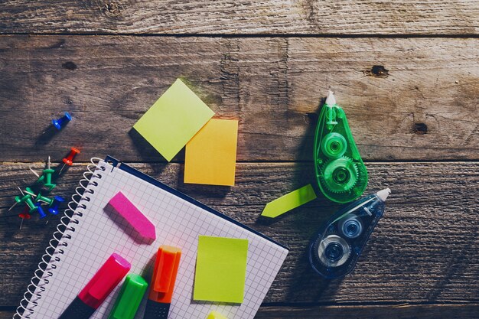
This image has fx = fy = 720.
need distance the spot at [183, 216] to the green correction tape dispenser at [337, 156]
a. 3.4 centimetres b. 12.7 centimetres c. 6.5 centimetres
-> b.
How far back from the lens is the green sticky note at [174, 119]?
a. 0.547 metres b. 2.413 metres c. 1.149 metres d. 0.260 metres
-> a.
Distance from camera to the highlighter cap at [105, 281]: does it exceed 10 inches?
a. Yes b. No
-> a.
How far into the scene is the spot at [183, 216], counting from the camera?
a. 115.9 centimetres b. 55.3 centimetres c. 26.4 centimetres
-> b.
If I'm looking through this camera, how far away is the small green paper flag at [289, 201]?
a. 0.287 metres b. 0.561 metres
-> b.
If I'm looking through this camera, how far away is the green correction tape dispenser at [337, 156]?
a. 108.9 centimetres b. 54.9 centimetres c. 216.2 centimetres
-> b.
